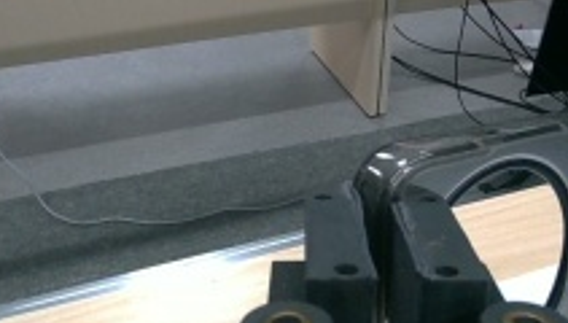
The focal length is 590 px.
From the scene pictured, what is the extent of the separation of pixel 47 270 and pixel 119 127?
628 millimetres

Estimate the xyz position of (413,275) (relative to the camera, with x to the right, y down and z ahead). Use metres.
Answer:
(0.018, 0.016, 0.078)

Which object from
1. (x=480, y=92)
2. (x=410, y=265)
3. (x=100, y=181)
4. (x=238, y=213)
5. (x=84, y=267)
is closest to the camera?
(x=410, y=265)

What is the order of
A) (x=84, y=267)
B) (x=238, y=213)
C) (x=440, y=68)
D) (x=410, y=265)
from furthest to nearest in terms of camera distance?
(x=440, y=68), (x=238, y=213), (x=84, y=267), (x=410, y=265)

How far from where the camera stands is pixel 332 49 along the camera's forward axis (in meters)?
2.05

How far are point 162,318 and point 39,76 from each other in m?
2.04

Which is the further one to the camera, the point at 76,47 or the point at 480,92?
the point at 480,92

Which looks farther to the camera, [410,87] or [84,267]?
[410,87]

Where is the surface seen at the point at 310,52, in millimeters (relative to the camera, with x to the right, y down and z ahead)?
(108, -421, 2295)

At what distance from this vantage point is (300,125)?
1.85 meters

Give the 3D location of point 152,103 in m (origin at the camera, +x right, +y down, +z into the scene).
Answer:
(-0.440, -0.192, 2.015)

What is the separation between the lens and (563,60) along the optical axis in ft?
4.89

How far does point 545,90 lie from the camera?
1.57 metres

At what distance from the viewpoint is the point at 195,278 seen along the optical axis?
41.7 cm

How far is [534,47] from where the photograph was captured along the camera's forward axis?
202.1cm

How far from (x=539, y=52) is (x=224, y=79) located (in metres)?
1.08

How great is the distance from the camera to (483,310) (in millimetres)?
73

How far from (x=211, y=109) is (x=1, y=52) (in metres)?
0.66

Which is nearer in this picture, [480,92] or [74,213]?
[74,213]

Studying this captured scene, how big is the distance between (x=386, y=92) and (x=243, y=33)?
49.4cm

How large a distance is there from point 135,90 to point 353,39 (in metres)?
0.79

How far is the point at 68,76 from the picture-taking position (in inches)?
86.78

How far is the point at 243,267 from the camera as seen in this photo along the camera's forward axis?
16.68 inches
